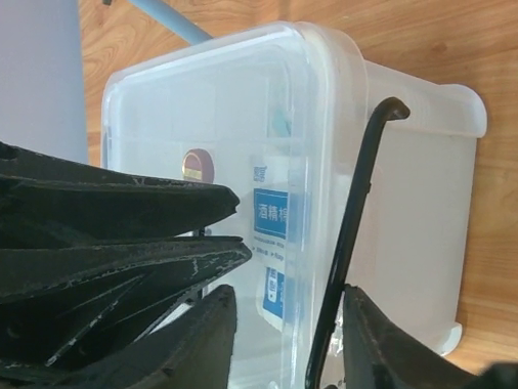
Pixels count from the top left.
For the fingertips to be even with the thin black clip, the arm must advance 5 cm.
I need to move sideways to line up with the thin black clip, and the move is 4 cm to the right.
